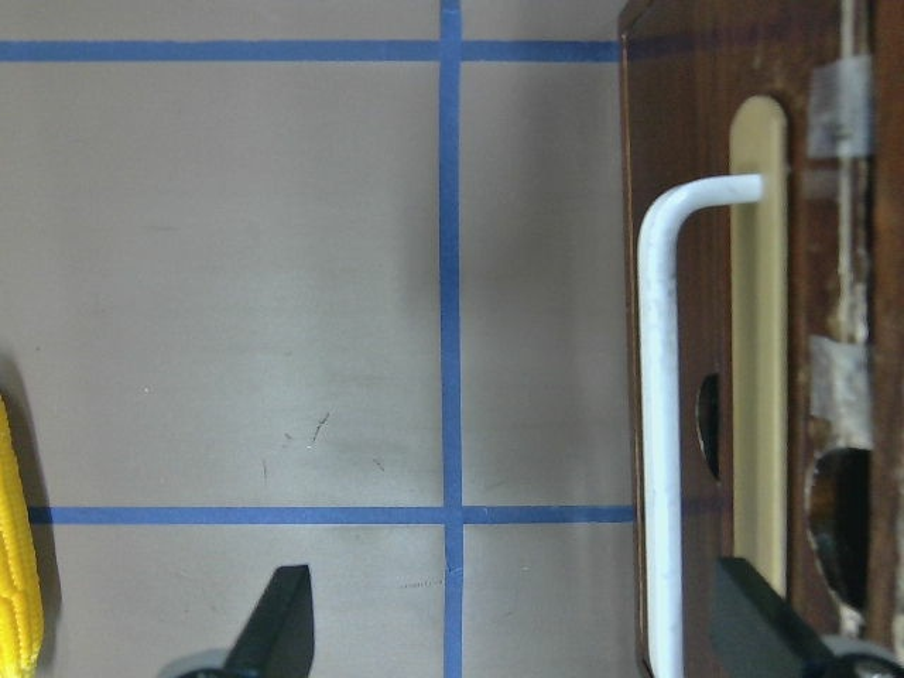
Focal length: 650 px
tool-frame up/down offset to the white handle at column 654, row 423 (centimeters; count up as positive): 3.0
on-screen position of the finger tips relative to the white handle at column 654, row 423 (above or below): below
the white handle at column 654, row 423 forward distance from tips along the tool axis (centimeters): 3.5
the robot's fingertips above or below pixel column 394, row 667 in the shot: above
